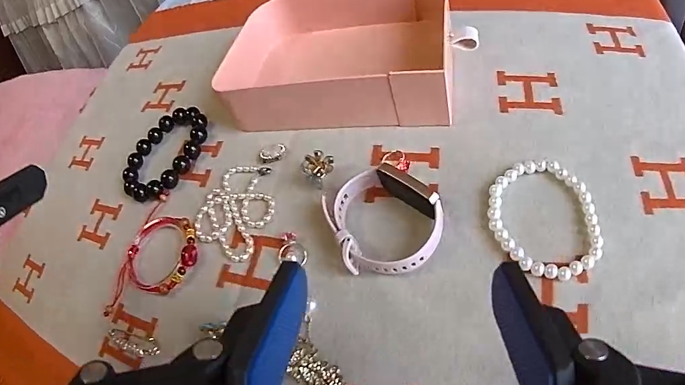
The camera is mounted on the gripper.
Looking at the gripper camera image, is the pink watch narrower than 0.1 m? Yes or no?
yes
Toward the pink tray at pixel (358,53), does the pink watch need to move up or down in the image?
up
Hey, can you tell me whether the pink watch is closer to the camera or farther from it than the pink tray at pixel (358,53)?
closer
